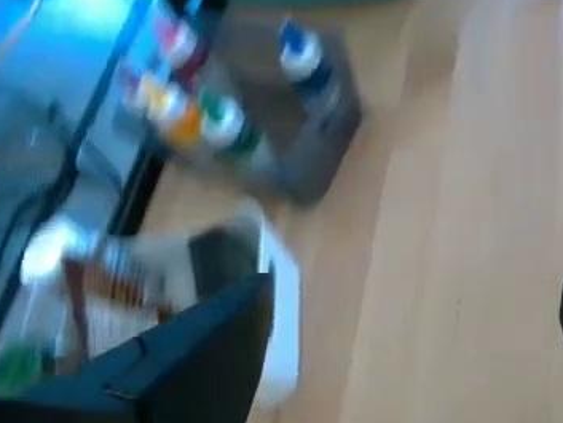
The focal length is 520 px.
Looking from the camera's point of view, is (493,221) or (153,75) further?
(153,75)

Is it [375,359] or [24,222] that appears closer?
[375,359]

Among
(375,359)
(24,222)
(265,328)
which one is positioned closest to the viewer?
(265,328)

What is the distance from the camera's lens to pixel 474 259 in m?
0.371

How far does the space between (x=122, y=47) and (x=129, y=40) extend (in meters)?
0.042

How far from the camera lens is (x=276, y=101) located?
532mm

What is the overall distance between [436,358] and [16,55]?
265.7 centimetres

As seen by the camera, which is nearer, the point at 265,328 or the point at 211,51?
the point at 265,328

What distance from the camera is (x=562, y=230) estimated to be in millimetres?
351

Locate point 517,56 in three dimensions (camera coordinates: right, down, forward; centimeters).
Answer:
(21.0, -13.9, 43.2)

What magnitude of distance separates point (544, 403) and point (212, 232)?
251 mm

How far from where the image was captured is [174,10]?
655 millimetres

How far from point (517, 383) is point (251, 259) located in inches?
7.89

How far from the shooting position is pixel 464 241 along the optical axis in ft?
1.249

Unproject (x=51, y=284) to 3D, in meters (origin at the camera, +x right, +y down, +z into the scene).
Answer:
(-0.157, 0.051, 0.390)

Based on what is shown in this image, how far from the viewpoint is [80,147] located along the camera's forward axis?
178.0 centimetres

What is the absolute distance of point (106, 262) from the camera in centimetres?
41.6

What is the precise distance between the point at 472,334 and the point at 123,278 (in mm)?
259

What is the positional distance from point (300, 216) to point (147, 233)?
0.159m

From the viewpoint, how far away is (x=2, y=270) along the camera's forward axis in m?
1.860

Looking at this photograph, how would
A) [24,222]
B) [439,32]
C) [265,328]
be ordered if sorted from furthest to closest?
[24,222] → [439,32] → [265,328]

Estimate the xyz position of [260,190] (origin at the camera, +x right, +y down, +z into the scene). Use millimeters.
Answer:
(-17, -19, 475)

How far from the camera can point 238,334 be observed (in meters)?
0.089
